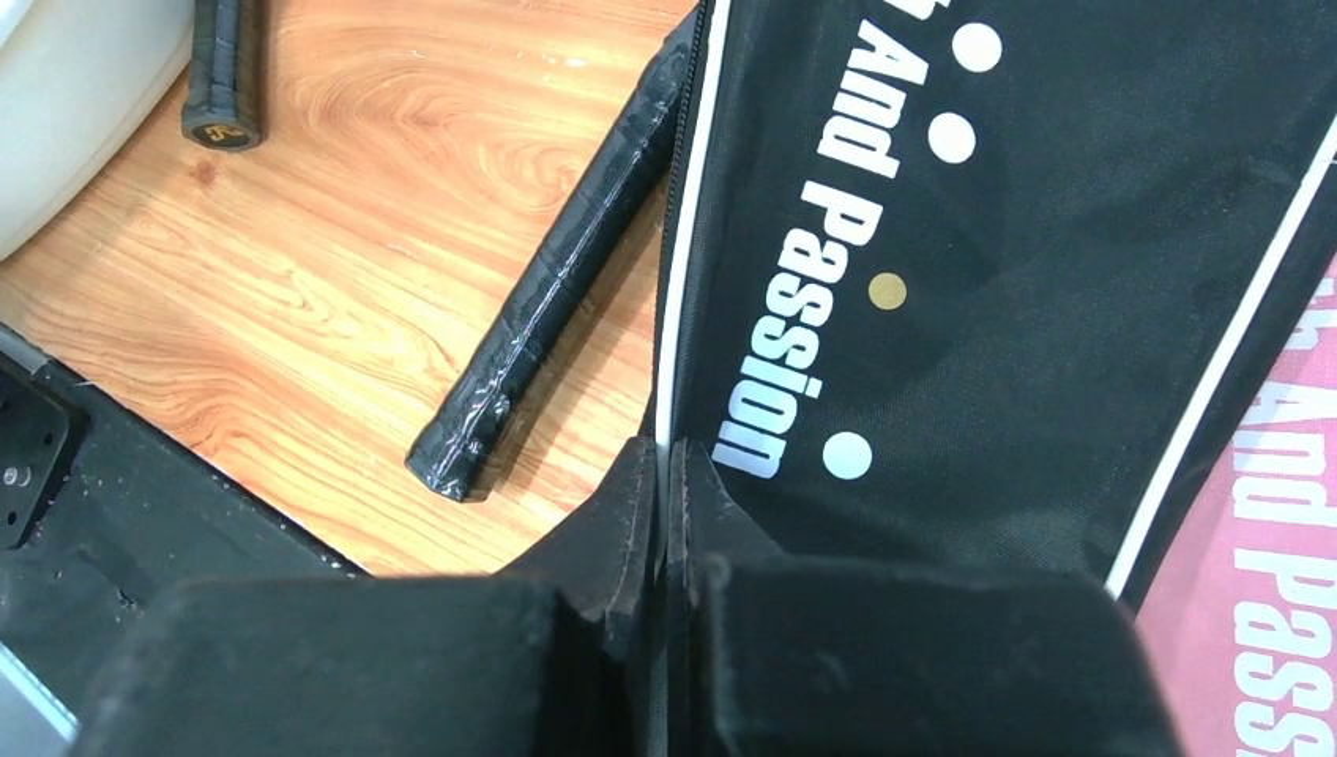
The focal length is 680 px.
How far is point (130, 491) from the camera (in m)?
0.301
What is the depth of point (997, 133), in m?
0.159
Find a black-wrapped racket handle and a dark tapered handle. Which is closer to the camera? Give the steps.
Black-wrapped racket handle: pixel (458, 440), depth ≈ 21.8 cm
Dark tapered handle: pixel (219, 114), depth ≈ 29.2 cm
Comparison: 21.8 < 29.2
Answer: black-wrapped racket handle
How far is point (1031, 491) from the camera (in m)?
0.162
